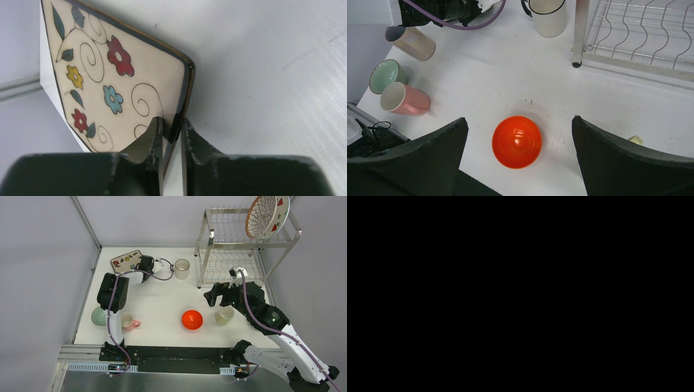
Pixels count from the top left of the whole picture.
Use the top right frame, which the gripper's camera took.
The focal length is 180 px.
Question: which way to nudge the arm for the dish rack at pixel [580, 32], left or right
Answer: Right, judging by the image.

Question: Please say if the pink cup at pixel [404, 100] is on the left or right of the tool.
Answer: That's left.

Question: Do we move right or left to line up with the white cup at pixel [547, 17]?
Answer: Right, as far as I can tell.

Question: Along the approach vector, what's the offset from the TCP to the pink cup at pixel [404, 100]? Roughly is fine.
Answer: About 0.20 m.

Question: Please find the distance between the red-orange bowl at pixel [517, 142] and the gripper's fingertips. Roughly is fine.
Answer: 0.28 m from the fingertips.

